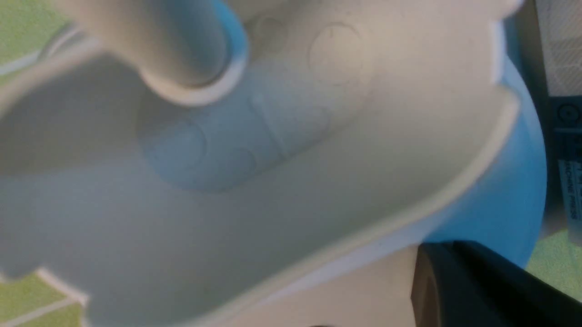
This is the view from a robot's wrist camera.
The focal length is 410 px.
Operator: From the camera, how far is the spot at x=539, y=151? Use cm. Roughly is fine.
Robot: 12 cm
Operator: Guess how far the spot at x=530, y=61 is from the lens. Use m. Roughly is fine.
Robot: 0.12 m
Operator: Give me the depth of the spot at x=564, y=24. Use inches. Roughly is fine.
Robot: 4 in
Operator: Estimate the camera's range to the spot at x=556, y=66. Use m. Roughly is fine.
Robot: 0.11 m
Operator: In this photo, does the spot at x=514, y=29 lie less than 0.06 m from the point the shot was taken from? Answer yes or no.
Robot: No
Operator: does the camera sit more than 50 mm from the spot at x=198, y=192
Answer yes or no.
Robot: Yes
